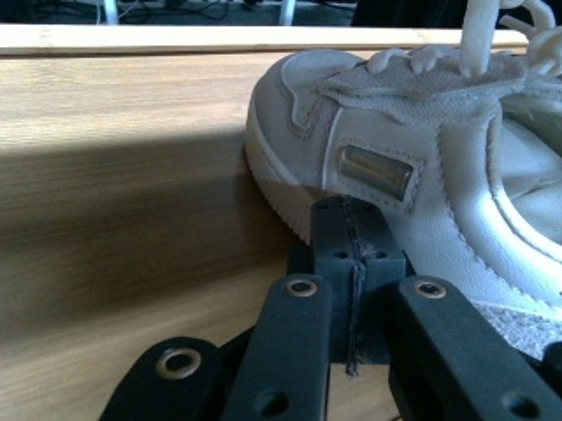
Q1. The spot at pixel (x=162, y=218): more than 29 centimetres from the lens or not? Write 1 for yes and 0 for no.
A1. 0

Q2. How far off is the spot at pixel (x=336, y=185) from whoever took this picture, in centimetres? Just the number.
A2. 10.6

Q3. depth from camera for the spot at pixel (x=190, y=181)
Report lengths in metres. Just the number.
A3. 0.143

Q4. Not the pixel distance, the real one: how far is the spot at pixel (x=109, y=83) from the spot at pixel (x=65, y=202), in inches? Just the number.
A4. 2.7

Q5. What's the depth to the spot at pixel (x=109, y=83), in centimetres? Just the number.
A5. 17.2

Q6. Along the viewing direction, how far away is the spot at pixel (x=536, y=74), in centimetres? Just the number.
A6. 11.5

